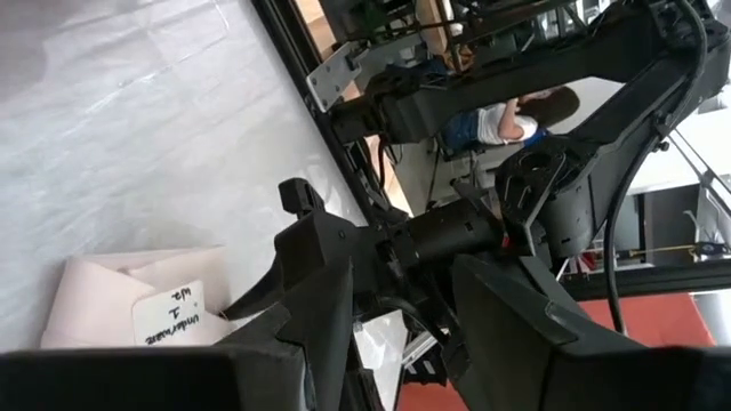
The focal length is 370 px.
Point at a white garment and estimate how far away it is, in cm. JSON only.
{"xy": [486, 126], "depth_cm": 223.1}
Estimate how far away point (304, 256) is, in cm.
21.4
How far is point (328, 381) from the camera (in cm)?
7.3
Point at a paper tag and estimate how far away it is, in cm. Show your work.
Location: (168, 312)
Edge pixels: (162, 293), (176, 335)
Size in the image = sqrt((176 - 162)^2 + (335 - 293)^2) = 44 px
Physical size ≈ 3.3 cm
Distance from the camera = focal length * physical size / size in the image = 370 * 3.3 / 44 = 27.8 cm
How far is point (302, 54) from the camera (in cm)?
48.4
